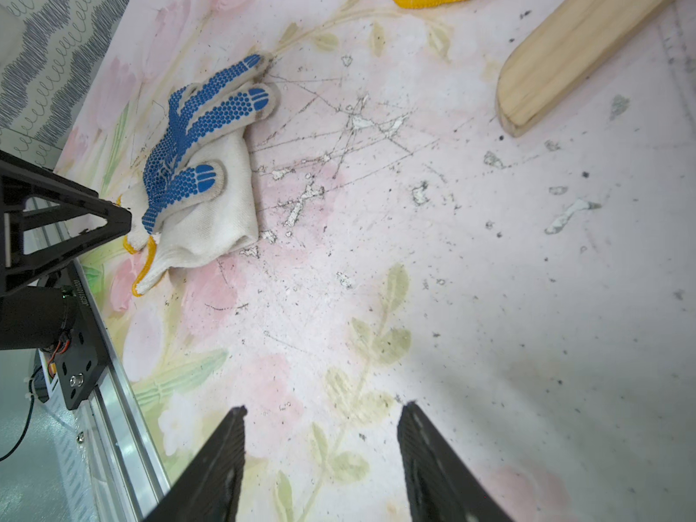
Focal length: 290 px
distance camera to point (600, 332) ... 0.13 m
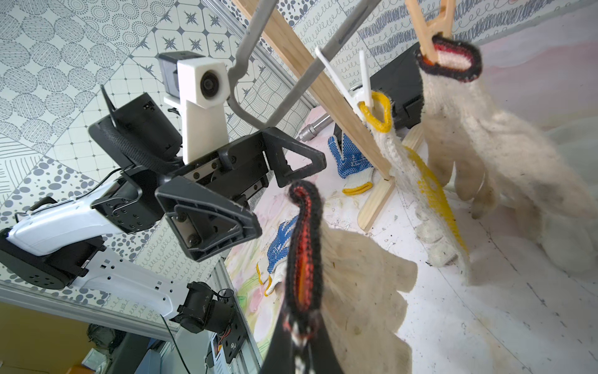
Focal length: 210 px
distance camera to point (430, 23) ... 0.15 m
